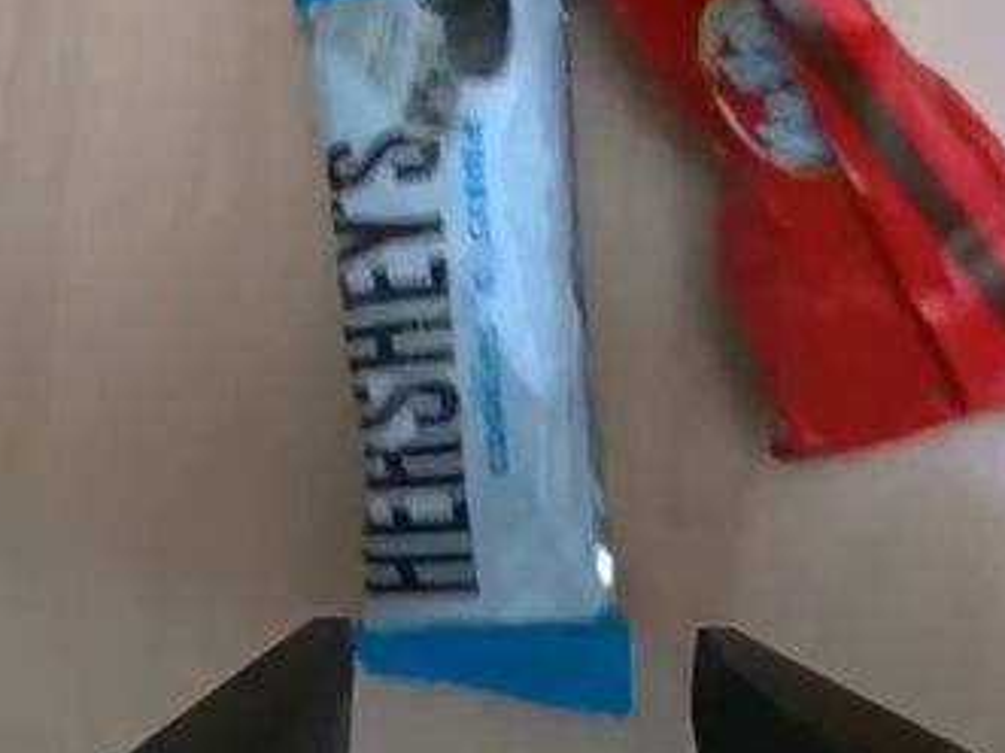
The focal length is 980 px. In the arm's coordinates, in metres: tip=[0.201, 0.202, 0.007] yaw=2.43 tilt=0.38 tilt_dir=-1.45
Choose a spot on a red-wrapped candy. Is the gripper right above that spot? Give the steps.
Red-wrapped candy: pixel (845, 198)
Where the gripper would land: (533, 656)
Error right in the image ~ 0.031 m
Error up in the image ~ 0.049 m
Image right, in the arm's axes = (cos(yaw), sin(yaw)) = (cos(2.43), sin(2.43)) = (-0.757, 0.653)
Image up, in the arm's axes = (-sin(yaw), cos(yaw)) = (-0.653, -0.757)
Move = error right * image right + error up * image up = 0.031 * (-0.757, 0.653) + 0.049 * (-0.653, -0.757) = (-0.055, -0.017) m
New position = tip + move = (0.201, 0.202) + (-0.055, -0.017) = (0.146, 0.185) m
Length of the move = sqrt((-0.055)**2 + (-0.017)**2) = 0.058 m
Lined up (within 0.02 m)? 0.058 >= 0.02, so no
